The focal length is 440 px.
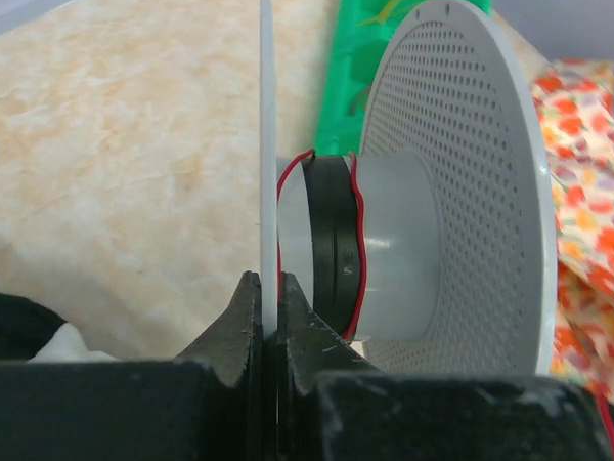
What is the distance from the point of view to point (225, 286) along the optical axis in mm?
438

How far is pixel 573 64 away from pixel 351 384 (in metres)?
0.791

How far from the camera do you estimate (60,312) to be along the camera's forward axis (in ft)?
1.266

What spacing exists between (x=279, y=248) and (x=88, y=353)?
8.97 inches

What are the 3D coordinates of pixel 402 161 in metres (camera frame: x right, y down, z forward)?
(0.037, -0.027, 0.178)

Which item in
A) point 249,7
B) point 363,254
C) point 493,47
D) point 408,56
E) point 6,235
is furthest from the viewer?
point 249,7

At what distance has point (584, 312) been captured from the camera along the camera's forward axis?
515mm

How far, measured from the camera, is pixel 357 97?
54.9 cm

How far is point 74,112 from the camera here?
448 mm

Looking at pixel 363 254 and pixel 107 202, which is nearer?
pixel 363 254

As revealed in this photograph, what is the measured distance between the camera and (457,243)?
0.145m

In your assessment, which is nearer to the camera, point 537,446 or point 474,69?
point 537,446

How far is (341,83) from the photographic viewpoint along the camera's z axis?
504 millimetres

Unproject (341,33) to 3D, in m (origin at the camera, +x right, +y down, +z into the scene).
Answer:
(0.041, -0.241, 0.541)

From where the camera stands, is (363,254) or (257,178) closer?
(363,254)

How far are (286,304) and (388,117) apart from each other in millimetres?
125

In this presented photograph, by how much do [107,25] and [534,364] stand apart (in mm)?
550

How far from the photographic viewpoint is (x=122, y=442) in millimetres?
29

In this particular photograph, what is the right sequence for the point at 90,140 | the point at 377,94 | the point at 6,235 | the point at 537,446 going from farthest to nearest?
1. the point at 90,140
2. the point at 6,235
3. the point at 377,94
4. the point at 537,446

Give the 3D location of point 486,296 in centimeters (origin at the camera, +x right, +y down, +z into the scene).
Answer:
(5.0, 1.8, 12.7)

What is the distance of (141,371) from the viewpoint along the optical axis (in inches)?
1.27

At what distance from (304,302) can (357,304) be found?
4.8 cm

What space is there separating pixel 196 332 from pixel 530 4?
696mm
